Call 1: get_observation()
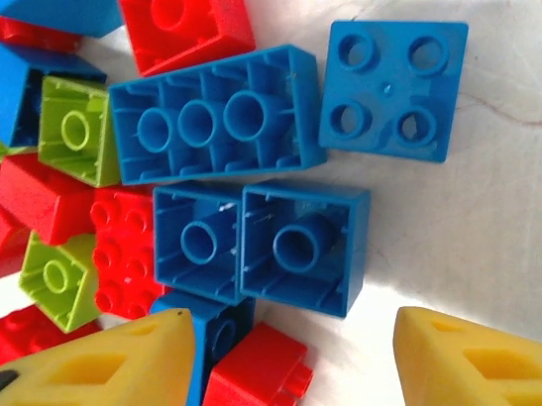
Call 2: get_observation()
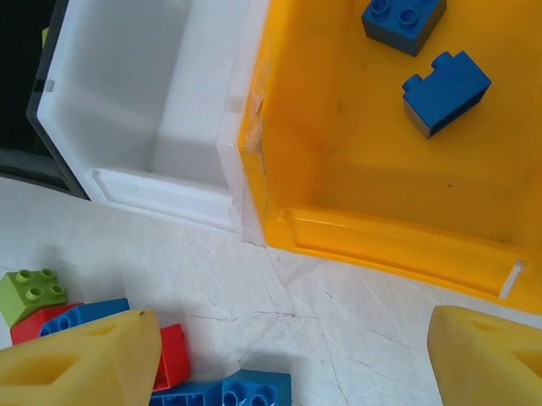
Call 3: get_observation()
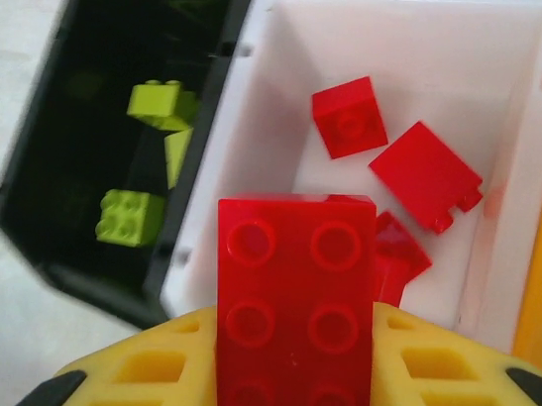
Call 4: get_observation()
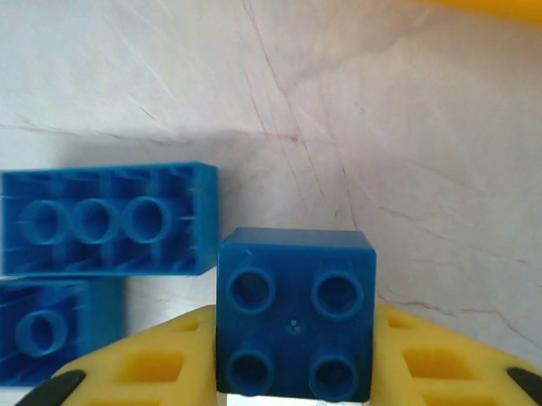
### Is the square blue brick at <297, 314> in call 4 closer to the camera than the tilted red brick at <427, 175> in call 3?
yes

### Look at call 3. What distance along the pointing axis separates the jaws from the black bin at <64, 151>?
14.0 cm

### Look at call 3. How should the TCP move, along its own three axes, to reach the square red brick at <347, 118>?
right by 2.7 cm / up by 1.6 cm / forward by 11.6 cm

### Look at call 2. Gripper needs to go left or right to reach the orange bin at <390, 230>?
right

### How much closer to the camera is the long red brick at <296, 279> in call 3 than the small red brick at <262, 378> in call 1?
4.5 cm

